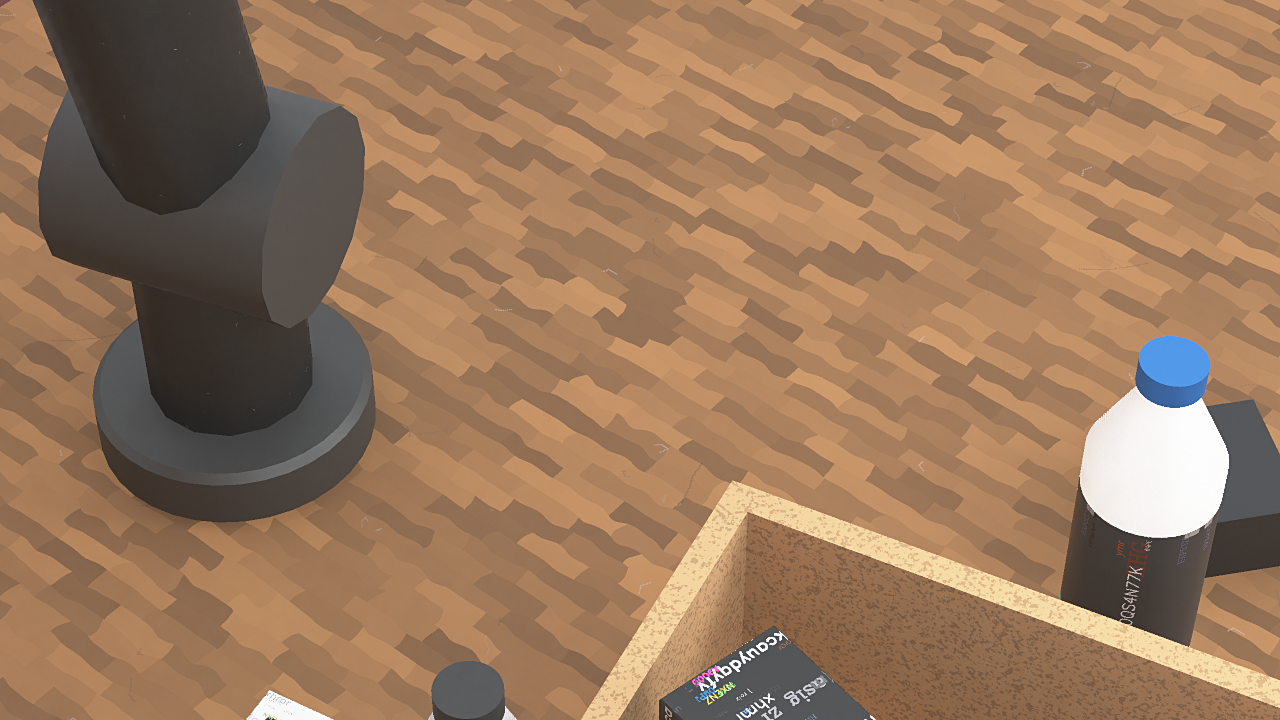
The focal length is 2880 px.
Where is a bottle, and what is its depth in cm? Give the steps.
Pixel: (1149, 498)
Edge pixels: (1081, 470), (1221, 499)
Apparent span = √((1221 − 1081)² + (499 − 470)²) = 143 px
Real span ≈ 6.1 cm
Distance from the camera = focal length × real span / apparent span = 2880 × 6.1 / 143 = 122.9 cm
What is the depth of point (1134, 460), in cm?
123.5
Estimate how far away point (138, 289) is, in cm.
135.9
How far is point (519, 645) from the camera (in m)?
1.357
